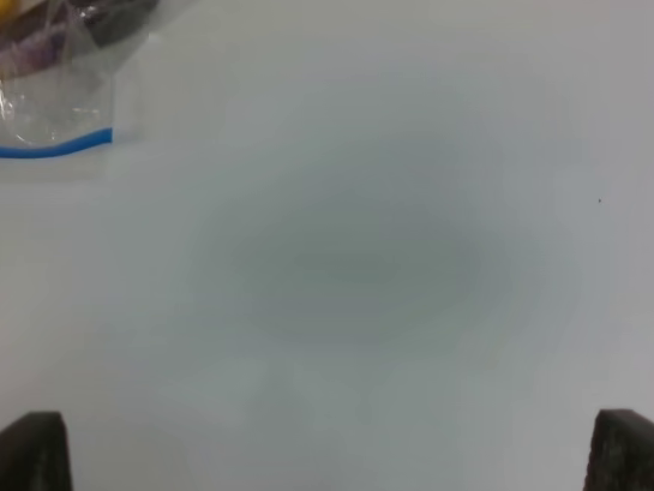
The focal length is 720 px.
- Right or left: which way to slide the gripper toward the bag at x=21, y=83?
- left
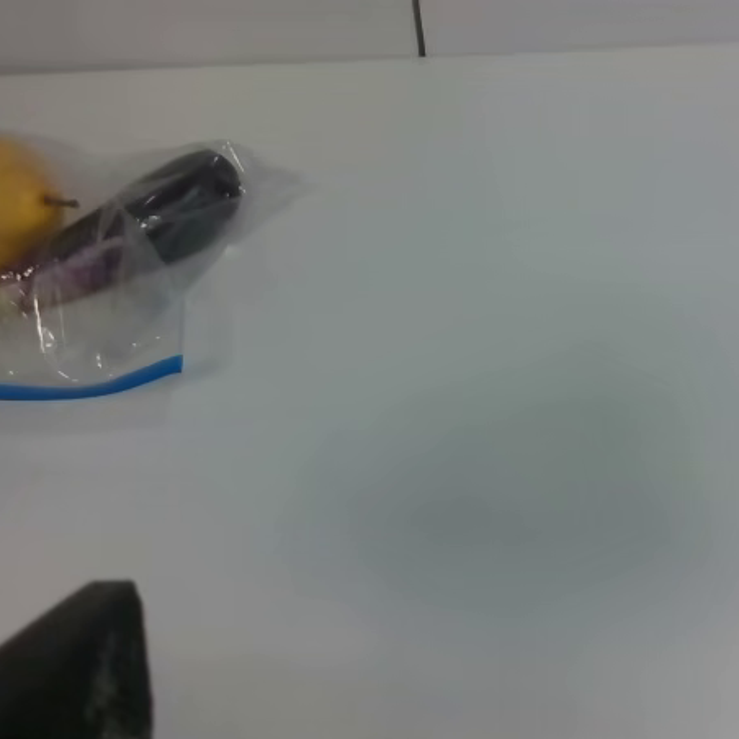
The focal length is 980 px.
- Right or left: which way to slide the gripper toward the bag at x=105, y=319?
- left
